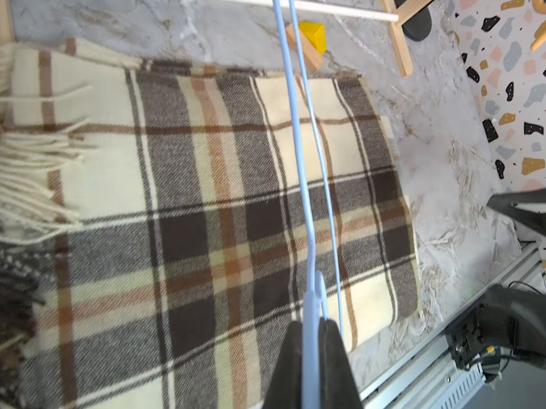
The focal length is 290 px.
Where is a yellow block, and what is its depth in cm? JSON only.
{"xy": [312, 29], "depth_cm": 44.8}
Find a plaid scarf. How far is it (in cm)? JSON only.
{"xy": [174, 293], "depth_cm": 27.3}
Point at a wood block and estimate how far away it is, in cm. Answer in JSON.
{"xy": [312, 56], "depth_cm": 45.0}
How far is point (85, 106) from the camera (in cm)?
26.5
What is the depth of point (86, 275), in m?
0.24
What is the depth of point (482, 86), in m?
0.75
